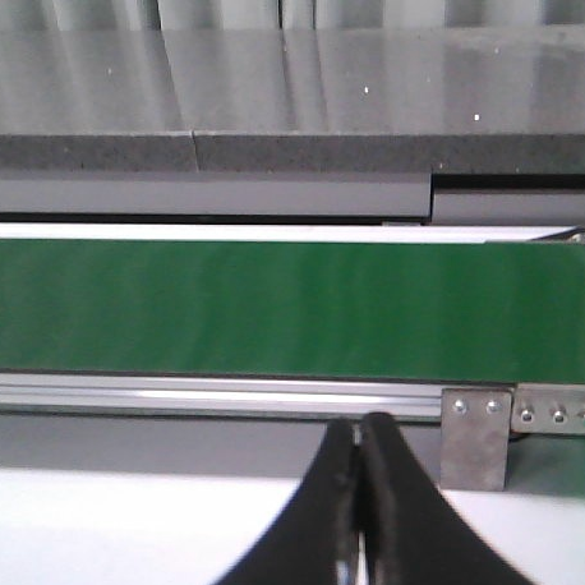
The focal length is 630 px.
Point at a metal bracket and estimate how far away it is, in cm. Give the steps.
Position in the image: (477, 415)
Edge pixels: (442, 439), (507, 439)
Size in the image = 507 - 442 = 65 px
Actual size: about 3.2 cm
Distance = focal length * actual size / size in the image = 630 * 3.2 / 65 = 31.0 cm
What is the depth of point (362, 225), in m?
0.633
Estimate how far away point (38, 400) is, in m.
0.328
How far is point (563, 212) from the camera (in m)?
0.605
